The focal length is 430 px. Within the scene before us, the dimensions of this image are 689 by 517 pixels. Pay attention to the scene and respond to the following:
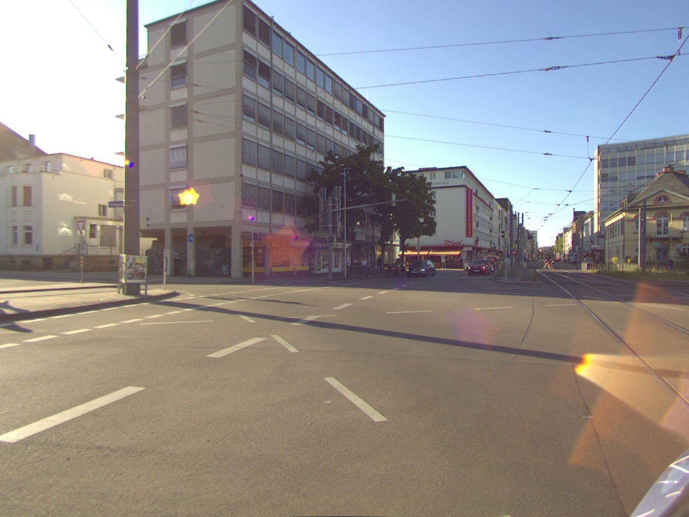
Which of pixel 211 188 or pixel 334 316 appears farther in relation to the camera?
pixel 211 188

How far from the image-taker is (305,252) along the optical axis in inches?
1521

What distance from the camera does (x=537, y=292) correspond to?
18004mm

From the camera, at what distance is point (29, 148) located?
5869cm

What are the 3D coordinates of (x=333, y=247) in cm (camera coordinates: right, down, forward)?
(-102, -98, 3962)

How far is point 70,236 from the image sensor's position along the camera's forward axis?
143 feet

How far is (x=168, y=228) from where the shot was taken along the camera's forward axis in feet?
109

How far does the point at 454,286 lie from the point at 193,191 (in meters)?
20.7

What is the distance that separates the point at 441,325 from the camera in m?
9.02

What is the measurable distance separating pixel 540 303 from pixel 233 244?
2189 cm

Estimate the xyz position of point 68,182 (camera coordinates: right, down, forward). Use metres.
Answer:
(-28.24, -7.53, 43.35)

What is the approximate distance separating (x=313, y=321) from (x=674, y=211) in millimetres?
72240

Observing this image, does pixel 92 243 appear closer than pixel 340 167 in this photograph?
No

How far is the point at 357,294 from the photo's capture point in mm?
16252

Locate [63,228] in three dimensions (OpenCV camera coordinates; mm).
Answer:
(-28403, -2921, 43004)

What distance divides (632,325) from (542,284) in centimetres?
1421

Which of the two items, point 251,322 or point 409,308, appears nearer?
point 251,322

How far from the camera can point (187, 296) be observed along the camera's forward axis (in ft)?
50.3

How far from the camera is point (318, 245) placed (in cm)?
3720

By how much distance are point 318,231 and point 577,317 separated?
31161 millimetres

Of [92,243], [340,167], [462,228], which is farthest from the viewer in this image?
[462,228]

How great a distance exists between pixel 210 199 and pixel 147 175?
7158 mm

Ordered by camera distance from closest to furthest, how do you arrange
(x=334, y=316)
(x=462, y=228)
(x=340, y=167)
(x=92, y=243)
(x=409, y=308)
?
1. (x=334, y=316)
2. (x=409, y=308)
3. (x=340, y=167)
4. (x=92, y=243)
5. (x=462, y=228)
